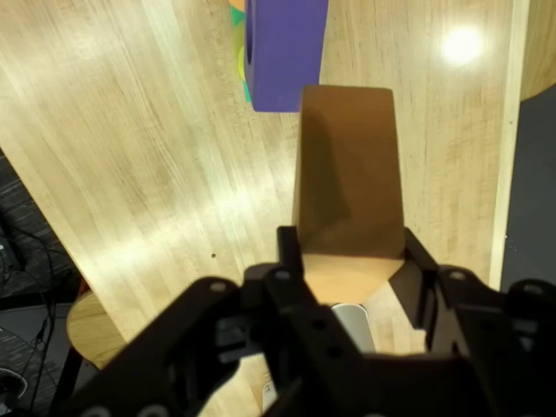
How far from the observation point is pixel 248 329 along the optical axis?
4.57 inches

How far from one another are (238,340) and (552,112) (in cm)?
180.1

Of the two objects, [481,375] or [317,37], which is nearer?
[481,375]

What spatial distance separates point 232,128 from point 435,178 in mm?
269

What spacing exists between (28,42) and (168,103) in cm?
14.4

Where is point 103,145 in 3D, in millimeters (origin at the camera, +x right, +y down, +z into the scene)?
(-197, -72, 476)

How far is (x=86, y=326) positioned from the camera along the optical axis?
104.2 centimetres

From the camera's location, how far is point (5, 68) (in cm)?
42.3

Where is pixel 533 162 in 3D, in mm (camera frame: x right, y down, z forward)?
(981, -177, 1655)

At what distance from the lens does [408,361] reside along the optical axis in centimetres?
9.4

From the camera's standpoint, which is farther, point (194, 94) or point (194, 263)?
point (194, 263)

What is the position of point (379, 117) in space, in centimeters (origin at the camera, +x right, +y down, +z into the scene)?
(4.2, -3.8, 17.6)

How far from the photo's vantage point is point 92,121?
0.461 metres

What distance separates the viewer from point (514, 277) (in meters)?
1.962

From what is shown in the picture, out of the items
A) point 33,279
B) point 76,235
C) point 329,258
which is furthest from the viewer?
point 33,279

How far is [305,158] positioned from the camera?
167mm

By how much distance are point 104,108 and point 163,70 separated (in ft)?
0.252

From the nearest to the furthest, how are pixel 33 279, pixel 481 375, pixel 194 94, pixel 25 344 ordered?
pixel 481 375 → pixel 194 94 → pixel 33 279 → pixel 25 344

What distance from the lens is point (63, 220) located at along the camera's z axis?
0.523 metres

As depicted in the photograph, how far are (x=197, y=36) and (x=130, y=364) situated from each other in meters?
0.403

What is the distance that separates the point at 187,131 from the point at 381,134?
1.128ft

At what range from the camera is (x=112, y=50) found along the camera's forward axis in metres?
0.426

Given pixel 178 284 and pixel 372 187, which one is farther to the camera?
pixel 178 284
